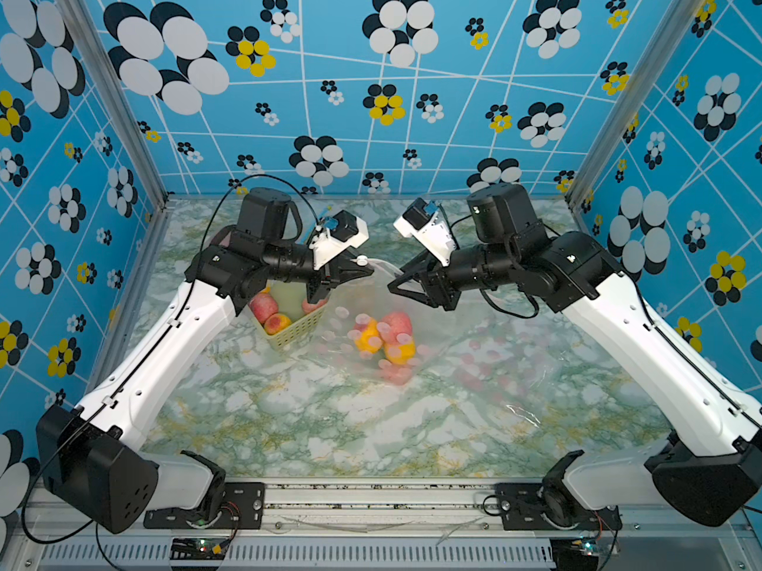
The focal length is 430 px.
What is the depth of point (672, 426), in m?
0.43
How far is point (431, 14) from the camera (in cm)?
88.6
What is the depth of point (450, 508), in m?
0.77
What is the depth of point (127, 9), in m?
0.87
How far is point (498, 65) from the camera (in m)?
0.97
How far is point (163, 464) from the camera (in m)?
0.55
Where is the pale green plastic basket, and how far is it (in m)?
(290, 297), 1.002 m
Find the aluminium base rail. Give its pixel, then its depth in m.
(309, 526), 0.739 m
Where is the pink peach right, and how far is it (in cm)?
(398, 322), 77.9 cm
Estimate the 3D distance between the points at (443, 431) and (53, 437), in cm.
66.5
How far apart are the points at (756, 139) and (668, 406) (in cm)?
57.6
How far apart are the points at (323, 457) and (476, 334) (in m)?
0.42
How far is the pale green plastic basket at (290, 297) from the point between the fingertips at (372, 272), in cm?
37.3
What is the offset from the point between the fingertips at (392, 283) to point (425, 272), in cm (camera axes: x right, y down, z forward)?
3.4, -2.4, -8.2
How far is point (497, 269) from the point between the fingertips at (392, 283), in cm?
16.9
